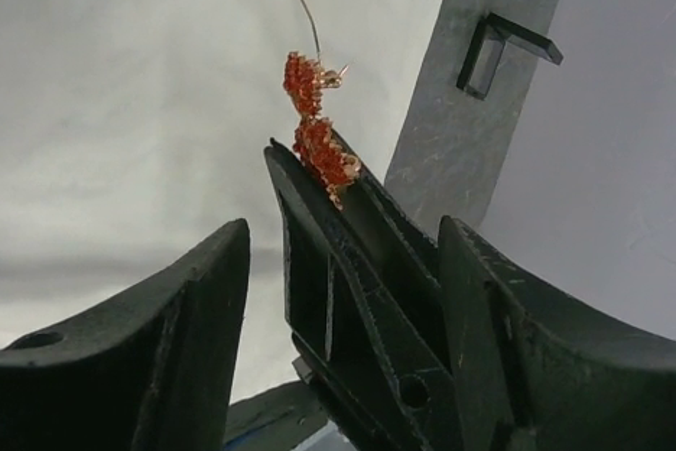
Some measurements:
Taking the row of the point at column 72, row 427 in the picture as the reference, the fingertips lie above it.
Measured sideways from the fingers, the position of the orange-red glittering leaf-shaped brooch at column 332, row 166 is 0.3 centimeters to the left.
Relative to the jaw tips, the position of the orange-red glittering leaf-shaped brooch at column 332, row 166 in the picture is higher.
